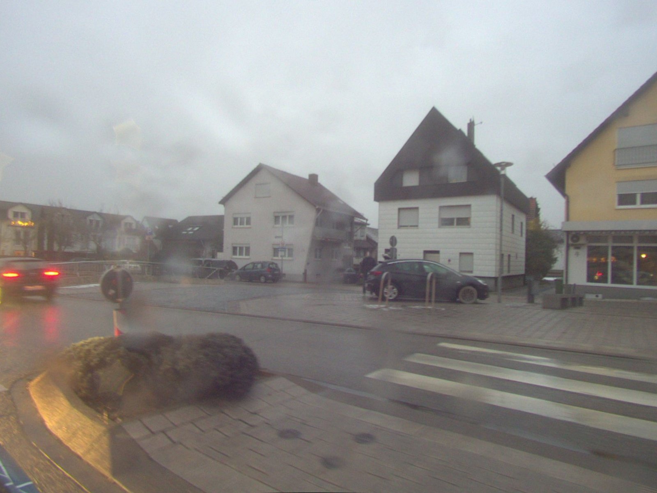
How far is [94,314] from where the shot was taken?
1072 centimetres

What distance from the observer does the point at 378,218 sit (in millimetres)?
31810

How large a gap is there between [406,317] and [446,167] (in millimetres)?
21272

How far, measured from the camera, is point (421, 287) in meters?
13.9

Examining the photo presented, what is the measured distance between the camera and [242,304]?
12.6 m

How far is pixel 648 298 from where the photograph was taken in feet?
70.6

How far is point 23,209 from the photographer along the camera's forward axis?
194 ft

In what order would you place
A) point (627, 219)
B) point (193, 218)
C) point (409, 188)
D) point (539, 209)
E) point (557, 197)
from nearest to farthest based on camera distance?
1. point (627, 219)
2. point (557, 197)
3. point (409, 188)
4. point (539, 209)
5. point (193, 218)

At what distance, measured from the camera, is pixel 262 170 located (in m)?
36.7

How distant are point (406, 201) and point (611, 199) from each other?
12.5 meters

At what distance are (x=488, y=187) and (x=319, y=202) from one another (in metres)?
14.5

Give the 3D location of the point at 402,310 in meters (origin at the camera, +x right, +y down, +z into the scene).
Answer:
(2.02, 1.72, 11.30)

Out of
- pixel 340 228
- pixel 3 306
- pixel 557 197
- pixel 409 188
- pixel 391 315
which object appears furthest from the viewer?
pixel 340 228

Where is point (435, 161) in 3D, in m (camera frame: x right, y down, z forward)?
(7.57, -5.88, 29.31)

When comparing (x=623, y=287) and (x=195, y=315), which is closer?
(x=195, y=315)

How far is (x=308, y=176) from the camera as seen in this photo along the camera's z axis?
138ft

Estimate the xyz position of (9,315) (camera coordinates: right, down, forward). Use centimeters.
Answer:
(-843, 177, 1057)

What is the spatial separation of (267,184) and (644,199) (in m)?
26.5

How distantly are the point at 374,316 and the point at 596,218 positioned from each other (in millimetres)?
18641

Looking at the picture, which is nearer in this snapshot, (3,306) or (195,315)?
(195,315)

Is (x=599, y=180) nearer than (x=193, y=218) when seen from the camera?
Yes

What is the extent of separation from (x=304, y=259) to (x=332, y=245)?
5457mm

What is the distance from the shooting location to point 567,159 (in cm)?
2337
